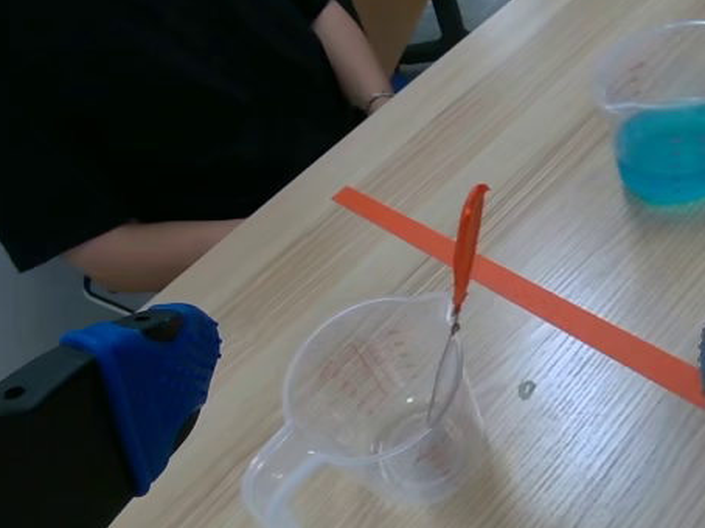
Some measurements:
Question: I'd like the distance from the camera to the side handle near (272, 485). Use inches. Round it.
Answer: 11

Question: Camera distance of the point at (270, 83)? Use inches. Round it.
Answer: 30

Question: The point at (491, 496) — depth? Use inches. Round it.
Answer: 12

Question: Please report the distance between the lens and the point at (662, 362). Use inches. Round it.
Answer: 13

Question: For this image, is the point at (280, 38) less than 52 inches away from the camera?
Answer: Yep.

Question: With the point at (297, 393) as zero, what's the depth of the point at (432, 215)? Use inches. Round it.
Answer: 7

